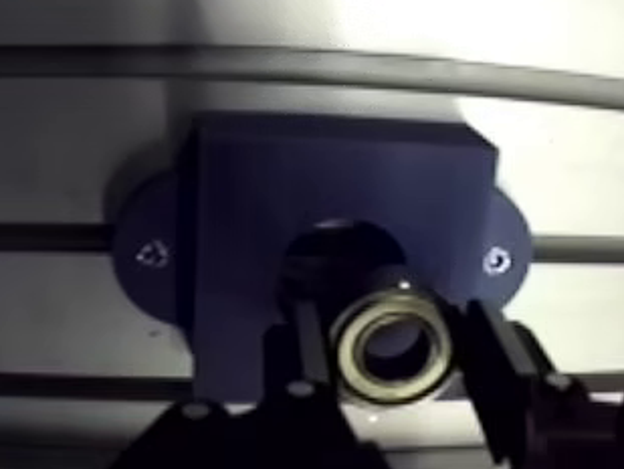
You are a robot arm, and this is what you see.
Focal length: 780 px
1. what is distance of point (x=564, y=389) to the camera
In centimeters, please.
About 13.5 cm.
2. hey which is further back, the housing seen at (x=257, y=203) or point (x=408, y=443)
Point (x=408, y=443) is the farther one.
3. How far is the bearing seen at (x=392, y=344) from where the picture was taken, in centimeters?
Close to 18.3 cm.
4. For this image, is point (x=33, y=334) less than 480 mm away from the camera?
Yes
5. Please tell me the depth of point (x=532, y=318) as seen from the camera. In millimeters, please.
Maybe 240 mm.
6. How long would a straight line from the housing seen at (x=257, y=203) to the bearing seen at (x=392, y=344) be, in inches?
That's roughly 1.8 in.
